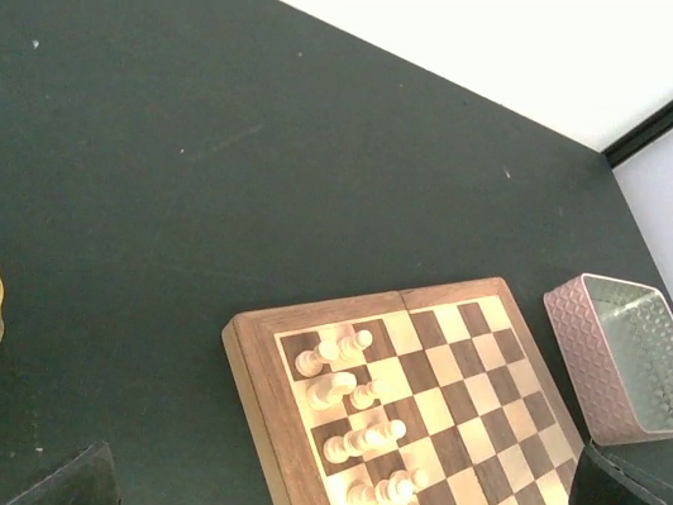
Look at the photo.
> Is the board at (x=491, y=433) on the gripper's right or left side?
right
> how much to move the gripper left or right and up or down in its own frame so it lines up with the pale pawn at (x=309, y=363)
0.025 m left; 0.097 m down
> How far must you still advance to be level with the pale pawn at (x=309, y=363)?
roughly 0.196 m
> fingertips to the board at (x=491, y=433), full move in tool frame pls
0.110 m right; 0.182 m down; 0.232 m forward
